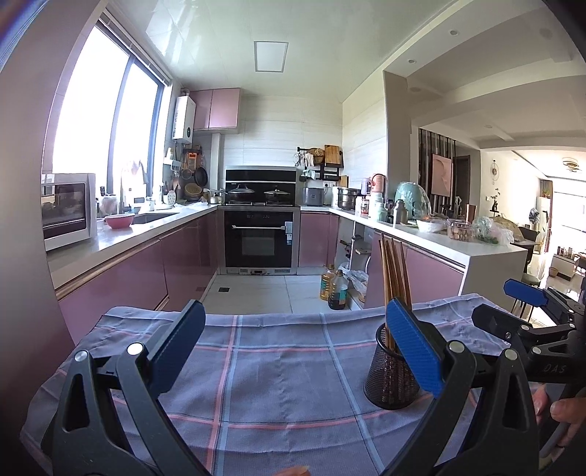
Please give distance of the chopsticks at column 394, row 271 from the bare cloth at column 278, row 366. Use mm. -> Looks like 213 millimeters.
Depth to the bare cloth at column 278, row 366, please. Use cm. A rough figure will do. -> Somewhere near 29 centimeters.
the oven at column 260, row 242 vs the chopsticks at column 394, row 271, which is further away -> The oven, I'd say.
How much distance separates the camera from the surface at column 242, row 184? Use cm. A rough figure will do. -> Roughly 260 centimeters from the viewpoint.
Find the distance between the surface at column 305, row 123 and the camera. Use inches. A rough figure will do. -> 109 inches from the camera.
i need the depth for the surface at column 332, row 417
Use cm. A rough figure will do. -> 20 centimeters or so.
